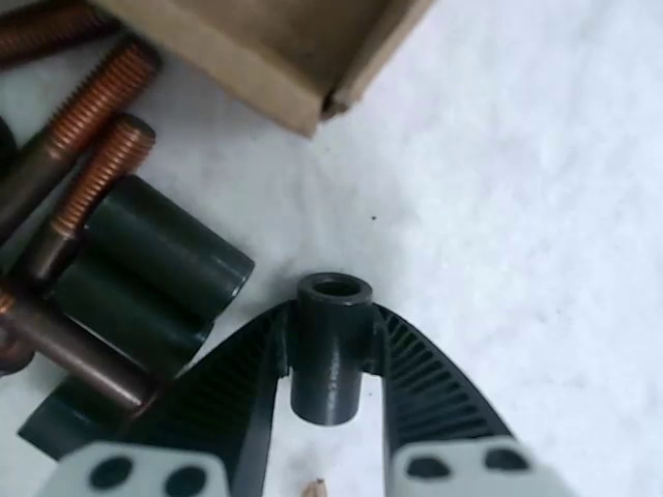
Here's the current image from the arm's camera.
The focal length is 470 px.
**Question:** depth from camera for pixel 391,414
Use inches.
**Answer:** ~3.4 in

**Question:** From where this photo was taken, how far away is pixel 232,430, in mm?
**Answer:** ~81 mm

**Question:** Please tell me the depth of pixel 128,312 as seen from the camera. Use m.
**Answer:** ~0.106 m

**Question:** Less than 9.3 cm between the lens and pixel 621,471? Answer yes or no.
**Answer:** no

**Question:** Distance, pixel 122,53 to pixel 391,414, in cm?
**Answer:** ~9.0 cm

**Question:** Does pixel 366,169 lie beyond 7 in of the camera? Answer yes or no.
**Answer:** no

